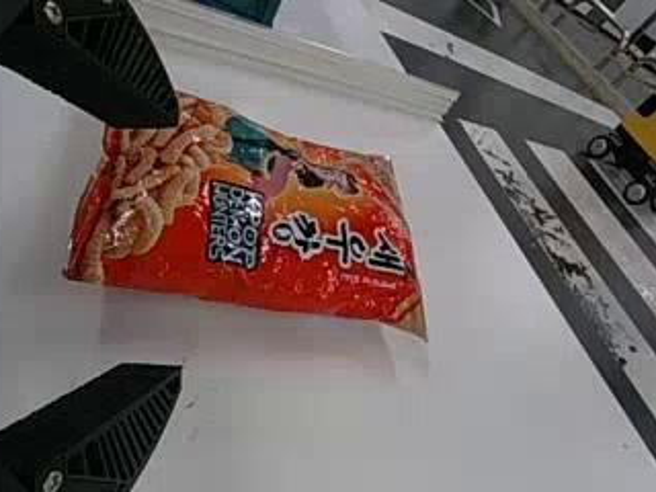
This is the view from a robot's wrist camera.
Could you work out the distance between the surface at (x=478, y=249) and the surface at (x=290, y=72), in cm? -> I get 27.2 centimeters.
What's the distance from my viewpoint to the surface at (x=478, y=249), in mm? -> The depth is 452 millimeters.
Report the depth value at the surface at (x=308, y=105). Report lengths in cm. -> 46.0 centimeters, roughly.
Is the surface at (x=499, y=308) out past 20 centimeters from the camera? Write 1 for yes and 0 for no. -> 1
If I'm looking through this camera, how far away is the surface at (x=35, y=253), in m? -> Its depth is about 0.238 meters.
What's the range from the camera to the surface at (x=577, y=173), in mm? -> That's 3306 millimeters.
